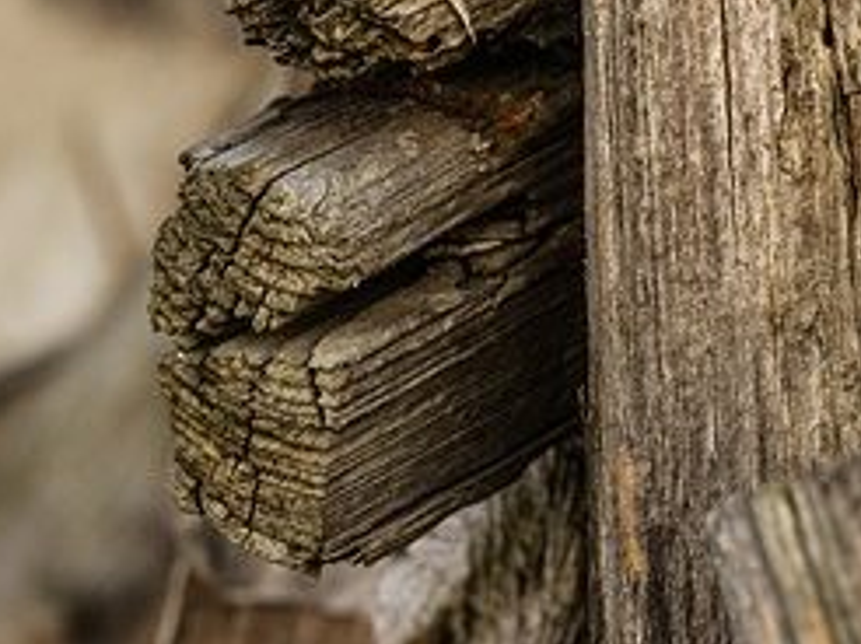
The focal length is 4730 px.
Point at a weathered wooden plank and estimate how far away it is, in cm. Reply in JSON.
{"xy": [390, 397], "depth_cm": 88.7}
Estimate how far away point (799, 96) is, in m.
0.85
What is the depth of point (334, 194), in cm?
86.9
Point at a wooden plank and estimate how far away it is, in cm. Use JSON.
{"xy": [351, 190], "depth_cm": 87.1}
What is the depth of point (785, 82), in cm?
84.6
